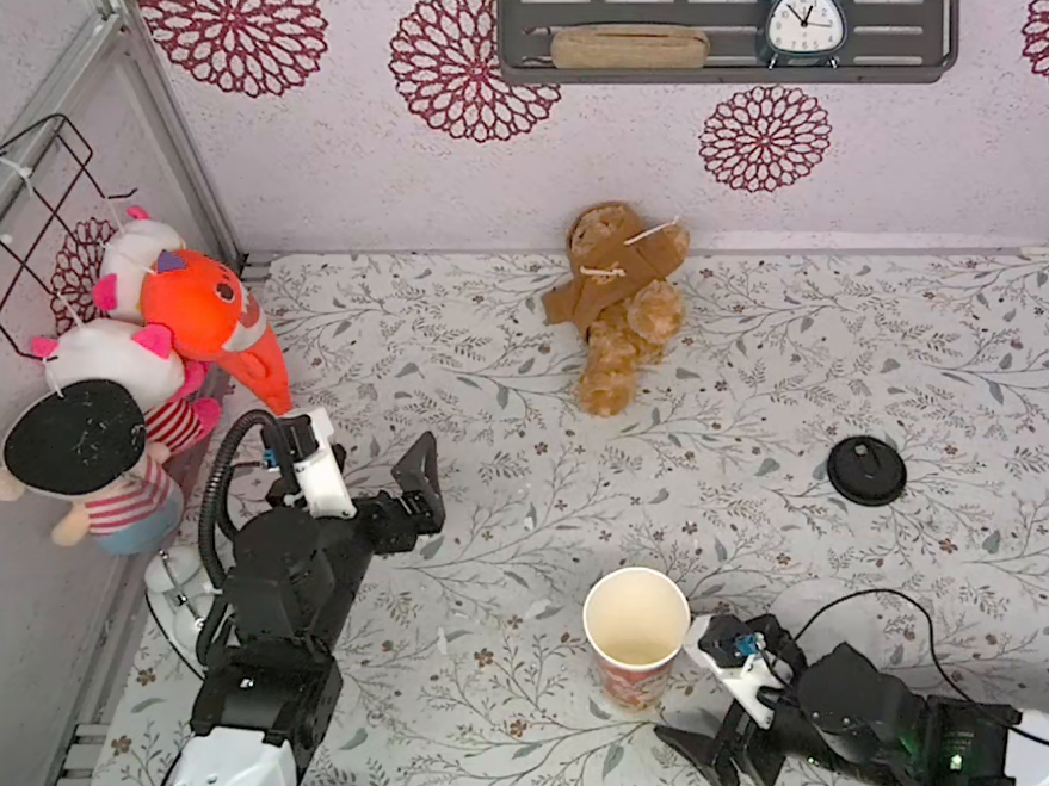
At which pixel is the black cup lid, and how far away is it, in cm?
(865, 470), 100.7 cm
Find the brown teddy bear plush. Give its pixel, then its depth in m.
(619, 285), 1.091 m
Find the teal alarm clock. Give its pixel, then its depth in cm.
(804, 20), 91.6 cm
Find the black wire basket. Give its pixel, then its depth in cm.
(1, 264), 76.8 cm
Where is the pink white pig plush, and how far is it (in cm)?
(115, 345), 85.8 cm
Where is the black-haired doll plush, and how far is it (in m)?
(92, 444), 0.784 m
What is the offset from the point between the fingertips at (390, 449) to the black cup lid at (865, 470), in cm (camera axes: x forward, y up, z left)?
20.1, -4.9, -48.8
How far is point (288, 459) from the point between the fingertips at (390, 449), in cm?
15.3
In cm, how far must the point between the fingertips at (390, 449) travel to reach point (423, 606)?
20.9
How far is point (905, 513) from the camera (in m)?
0.987
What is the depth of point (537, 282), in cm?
121.3
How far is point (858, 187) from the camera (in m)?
1.208
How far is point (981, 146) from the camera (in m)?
1.162
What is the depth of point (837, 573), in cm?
94.5
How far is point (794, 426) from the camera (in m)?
1.062
